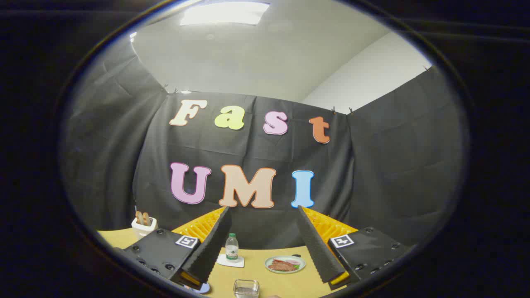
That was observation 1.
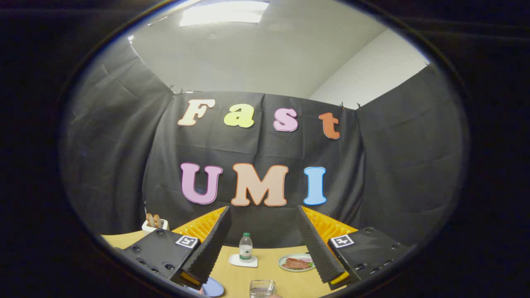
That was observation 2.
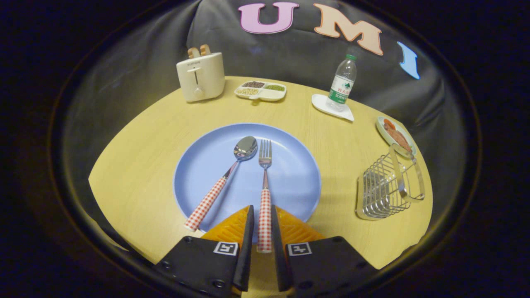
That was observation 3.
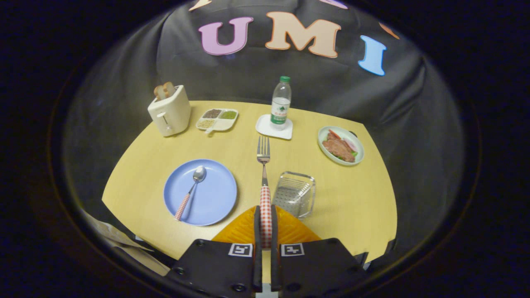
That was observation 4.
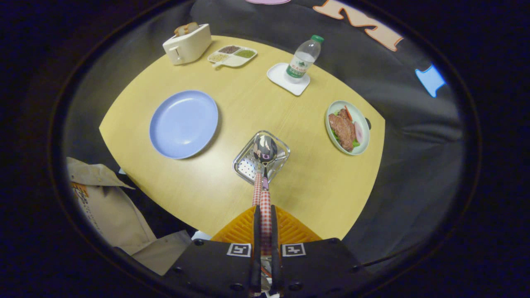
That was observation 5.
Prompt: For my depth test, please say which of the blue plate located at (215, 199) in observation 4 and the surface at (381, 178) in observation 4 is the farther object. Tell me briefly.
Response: The surface at (381, 178) in observation 4 is further away.

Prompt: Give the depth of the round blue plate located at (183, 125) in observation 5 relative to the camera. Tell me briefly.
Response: Roughly 12.5in from the viewpoint.

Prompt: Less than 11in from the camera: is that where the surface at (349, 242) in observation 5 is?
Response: no

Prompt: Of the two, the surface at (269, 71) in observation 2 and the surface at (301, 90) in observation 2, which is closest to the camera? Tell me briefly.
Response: The nearer one is the surface at (269, 71) in observation 2.

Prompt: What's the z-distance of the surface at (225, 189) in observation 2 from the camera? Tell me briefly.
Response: Its depth is about 32.9in.

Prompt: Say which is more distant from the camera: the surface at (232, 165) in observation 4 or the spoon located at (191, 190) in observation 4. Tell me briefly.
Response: Looks like the surface at (232, 165) in observation 4.

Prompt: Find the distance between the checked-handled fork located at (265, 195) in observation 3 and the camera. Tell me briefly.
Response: Looks like 6.5in.

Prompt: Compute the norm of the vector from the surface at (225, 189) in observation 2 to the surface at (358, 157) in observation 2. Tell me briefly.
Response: Just about 42.4in.

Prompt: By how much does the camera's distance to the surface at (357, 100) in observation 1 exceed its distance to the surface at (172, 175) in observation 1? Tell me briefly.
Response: Approximately 16.6in.

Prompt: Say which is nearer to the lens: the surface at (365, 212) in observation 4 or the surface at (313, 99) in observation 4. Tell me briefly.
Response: The surface at (365, 212) in observation 4, it seems.

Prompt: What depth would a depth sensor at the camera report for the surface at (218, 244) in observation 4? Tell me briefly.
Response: About 2.4in.

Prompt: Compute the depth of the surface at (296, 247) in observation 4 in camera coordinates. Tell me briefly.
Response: About 2.4in.

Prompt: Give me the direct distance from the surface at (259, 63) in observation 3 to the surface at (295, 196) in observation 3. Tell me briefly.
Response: It's about 27.4in.

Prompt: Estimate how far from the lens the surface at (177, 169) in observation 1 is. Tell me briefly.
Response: It's about 32.3in away.

